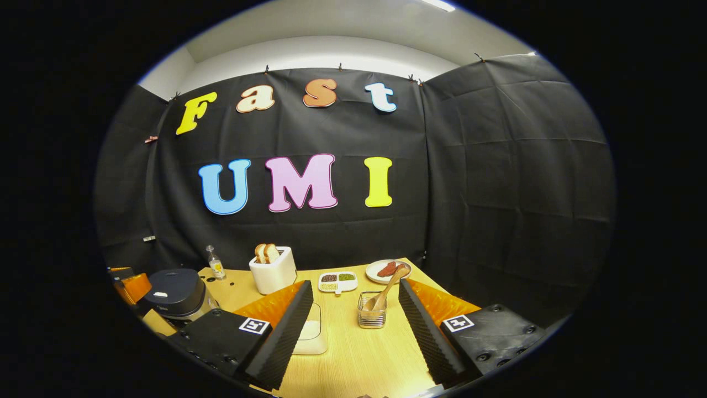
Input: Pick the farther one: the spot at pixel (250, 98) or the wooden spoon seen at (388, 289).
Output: The spot at pixel (250, 98) is further.
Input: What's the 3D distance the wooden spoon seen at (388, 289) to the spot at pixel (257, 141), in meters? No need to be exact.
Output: That's roughly 0.95 m.
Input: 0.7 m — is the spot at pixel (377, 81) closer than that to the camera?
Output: no
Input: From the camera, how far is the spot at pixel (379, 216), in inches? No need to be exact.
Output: It's 40 in away.
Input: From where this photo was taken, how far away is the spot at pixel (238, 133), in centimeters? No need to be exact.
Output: It's about 74 cm away.
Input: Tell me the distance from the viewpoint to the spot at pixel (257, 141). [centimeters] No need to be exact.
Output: Roughly 78 cm.
